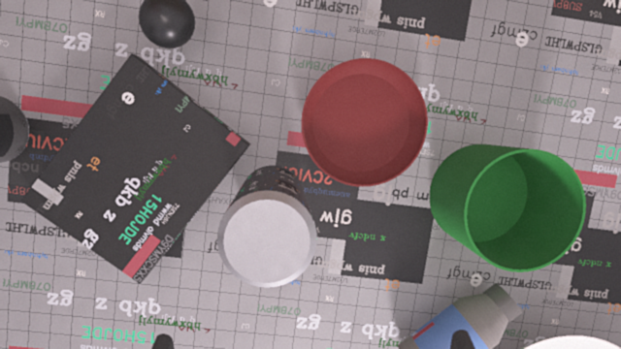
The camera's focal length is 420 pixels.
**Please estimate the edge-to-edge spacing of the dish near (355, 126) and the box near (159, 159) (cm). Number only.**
4.2

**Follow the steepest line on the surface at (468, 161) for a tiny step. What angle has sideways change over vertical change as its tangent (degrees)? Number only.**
0

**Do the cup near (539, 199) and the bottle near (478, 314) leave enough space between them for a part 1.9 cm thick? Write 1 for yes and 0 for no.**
1

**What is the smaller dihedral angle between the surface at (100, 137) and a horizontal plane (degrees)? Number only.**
0

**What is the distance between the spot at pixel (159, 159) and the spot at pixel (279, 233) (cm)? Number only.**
15.1

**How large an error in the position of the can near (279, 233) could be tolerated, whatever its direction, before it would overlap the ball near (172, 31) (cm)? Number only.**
10.9

